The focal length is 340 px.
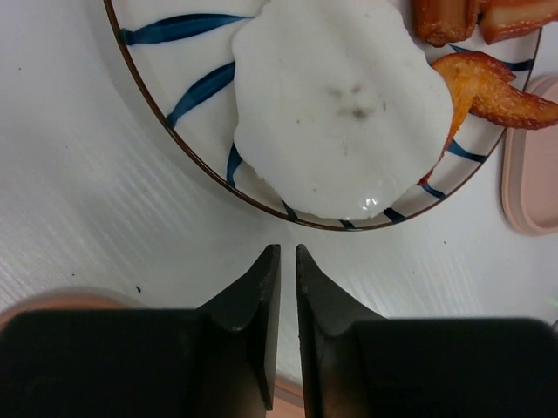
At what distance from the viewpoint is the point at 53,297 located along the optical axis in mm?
130

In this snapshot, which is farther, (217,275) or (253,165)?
(217,275)

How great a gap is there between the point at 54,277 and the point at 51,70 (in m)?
0.076

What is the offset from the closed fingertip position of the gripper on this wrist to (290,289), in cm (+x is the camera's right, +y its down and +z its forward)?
(0.3, 2.0, 1.9)

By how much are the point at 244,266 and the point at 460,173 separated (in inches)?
4.69

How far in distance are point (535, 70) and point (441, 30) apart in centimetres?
9.5

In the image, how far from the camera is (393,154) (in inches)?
5.49

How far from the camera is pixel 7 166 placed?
0.117 meters

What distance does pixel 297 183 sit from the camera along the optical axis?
135 mm

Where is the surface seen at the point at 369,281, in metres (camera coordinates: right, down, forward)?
(0.047, 0.039, 0.186)

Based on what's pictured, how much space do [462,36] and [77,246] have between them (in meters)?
0.189

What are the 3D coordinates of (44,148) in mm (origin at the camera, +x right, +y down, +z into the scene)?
(-86, -22, 120)

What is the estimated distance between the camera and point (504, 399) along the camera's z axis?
2.8 centimetres

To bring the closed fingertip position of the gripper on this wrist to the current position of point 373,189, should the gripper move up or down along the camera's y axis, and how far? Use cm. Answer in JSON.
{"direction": "up", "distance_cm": 2.7}

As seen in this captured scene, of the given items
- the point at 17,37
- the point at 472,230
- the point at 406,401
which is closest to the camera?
the point at 406,401

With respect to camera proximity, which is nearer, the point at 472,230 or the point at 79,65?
the point at 79,65

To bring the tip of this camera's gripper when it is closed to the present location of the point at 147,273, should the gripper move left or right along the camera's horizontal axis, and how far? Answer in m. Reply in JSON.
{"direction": "left", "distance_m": 0.058}

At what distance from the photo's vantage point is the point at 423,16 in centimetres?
14.6

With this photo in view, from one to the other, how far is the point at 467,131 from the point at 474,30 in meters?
0.050

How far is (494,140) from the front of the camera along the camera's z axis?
0.573ft

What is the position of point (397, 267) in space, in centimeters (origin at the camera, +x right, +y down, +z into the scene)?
(6.4, 3.3, 19.1)

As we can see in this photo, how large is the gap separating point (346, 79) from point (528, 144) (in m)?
0.144

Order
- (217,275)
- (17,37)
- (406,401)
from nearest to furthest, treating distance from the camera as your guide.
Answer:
(406,401), (17,37), (217,275)

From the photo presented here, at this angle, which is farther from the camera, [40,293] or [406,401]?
[40,293]

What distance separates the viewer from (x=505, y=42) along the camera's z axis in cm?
17.4

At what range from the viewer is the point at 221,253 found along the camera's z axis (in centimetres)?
15.2

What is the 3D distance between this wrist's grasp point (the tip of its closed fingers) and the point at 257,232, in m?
0.017
